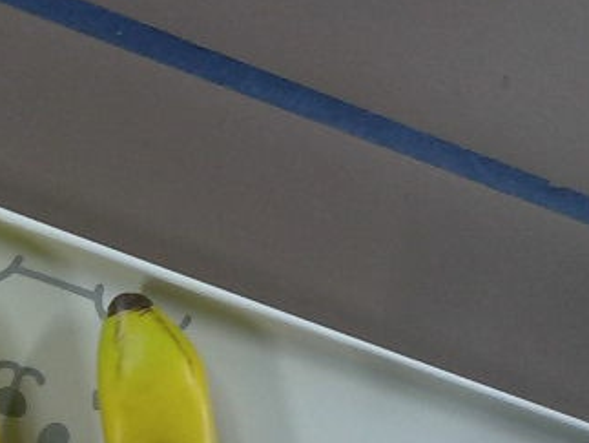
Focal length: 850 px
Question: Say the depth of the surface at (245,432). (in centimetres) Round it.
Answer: 27 cm

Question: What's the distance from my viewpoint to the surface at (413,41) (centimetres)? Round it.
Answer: 29 cm

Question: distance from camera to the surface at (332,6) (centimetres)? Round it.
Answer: 28 cm

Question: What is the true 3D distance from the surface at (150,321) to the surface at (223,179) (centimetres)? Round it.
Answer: 6 cm

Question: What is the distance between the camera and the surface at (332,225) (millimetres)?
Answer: 283 mm

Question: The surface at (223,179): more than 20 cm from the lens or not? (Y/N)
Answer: Y

